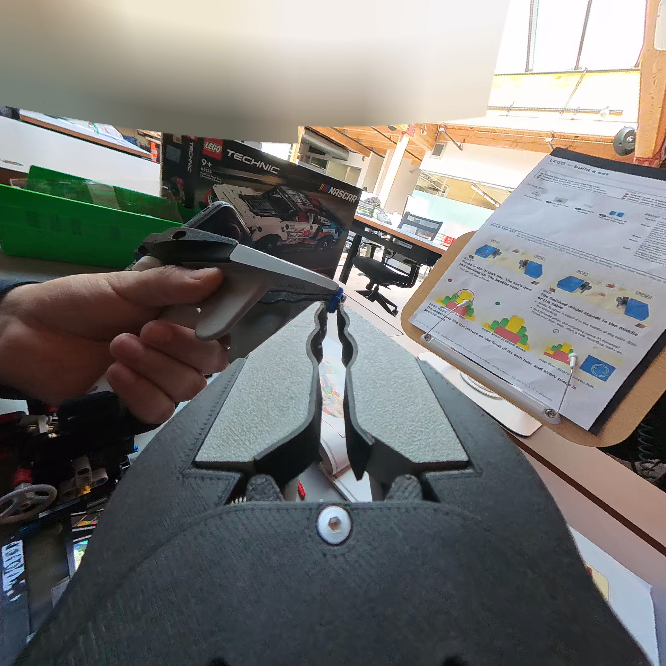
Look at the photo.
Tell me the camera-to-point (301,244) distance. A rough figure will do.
75 cm
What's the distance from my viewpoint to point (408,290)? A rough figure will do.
402 cm
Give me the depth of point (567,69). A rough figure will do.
464 cm
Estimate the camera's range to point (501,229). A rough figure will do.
49 cm
